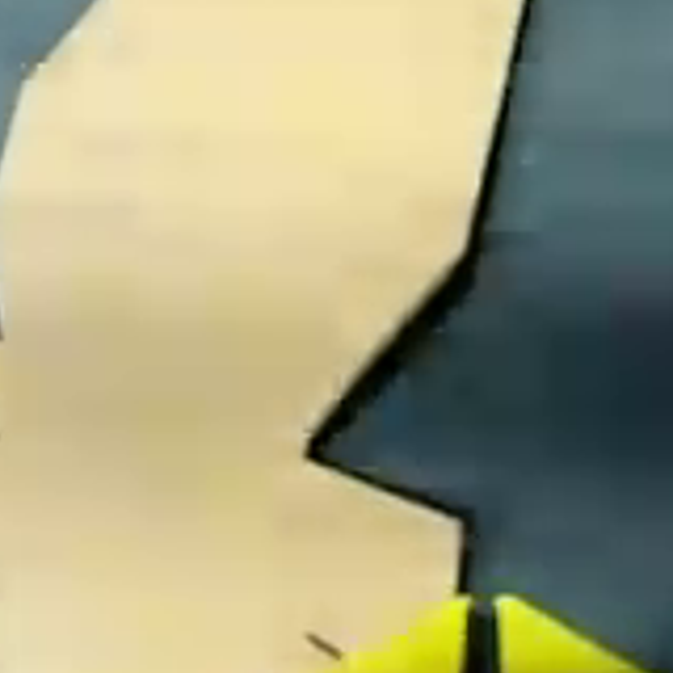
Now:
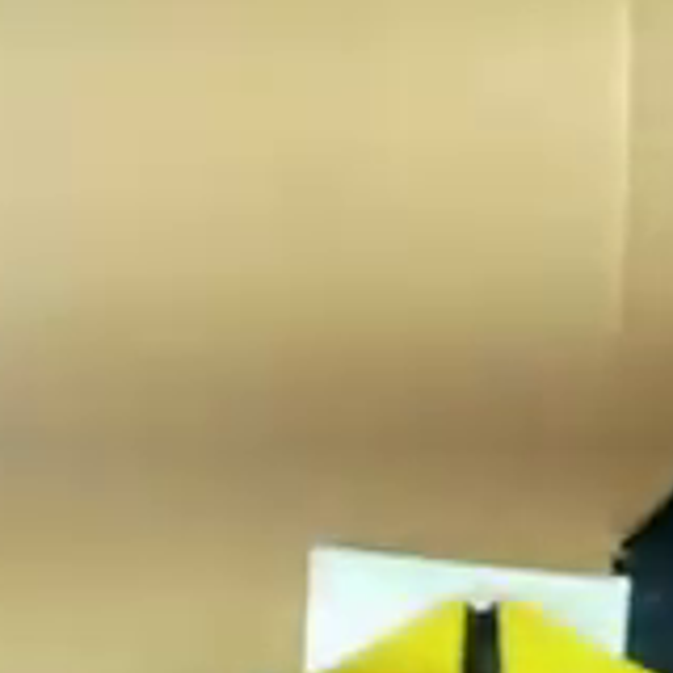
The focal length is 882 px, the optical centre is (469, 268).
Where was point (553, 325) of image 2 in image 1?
[307, 281]
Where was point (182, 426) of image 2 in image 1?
[159, 337]
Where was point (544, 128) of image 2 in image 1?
[323, 162]
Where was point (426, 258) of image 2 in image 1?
[264, 240]
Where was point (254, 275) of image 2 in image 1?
[197, 248]
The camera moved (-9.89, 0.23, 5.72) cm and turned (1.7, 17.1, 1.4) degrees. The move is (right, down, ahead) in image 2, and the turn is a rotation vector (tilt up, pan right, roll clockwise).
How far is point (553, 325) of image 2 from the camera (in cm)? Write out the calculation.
In image 1: (307, 281)
Lens distortion: small
Corrected for the turn = (307, 281) rotated by (-1.7, -17.1, -1.4) degrees = (10, 318)
Shift in x = 10 - 553 = -543 px
Pixels from centre = 10 - 469 = -459 px
Depth = (focal length * move right - pixels from centre * move ahead) / shift = (882 * (-9.89) - (-459) * 5.72) / (-543) = (-8722.98 - (-2625.48)) / (-543) = -6097.5 / (-543) = 11.2 cm
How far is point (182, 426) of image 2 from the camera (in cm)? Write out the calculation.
In image 1: (159, 337)
Lens distortion: too large to triangulate
Depth by eye ~ 13.2 cm
